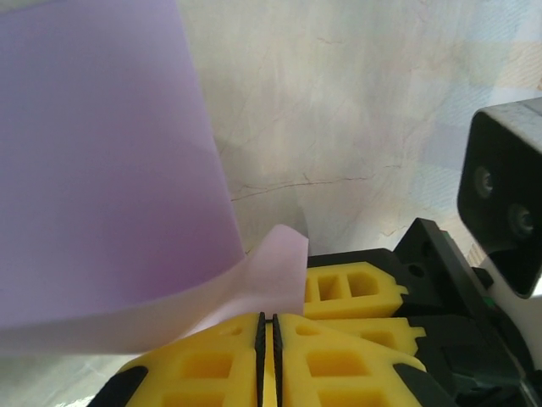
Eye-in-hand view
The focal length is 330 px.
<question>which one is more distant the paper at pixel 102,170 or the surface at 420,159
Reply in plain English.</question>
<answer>Depth comparison of the paper at pixel 102,170 and the surface at 420,159: the farther is the surface at 420,159.</answer>
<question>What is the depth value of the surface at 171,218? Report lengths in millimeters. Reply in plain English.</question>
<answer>The surface at 171,218 has a depth from the camera of 91 mm.</answer>
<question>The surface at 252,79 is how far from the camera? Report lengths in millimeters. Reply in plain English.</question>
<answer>Looking through the camera, the surface at 252,79 is about 98 mm away.</answer>
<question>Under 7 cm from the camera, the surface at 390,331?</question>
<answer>No</answer>
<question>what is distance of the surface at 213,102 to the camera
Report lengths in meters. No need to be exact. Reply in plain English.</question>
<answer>The range from the camera to the surface at 213,102 is 0.09 m.</answer>
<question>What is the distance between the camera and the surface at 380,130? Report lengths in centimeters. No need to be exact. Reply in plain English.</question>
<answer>In camera coordinates, the surface at 380,130 has a depth of 17 cm.</answer>
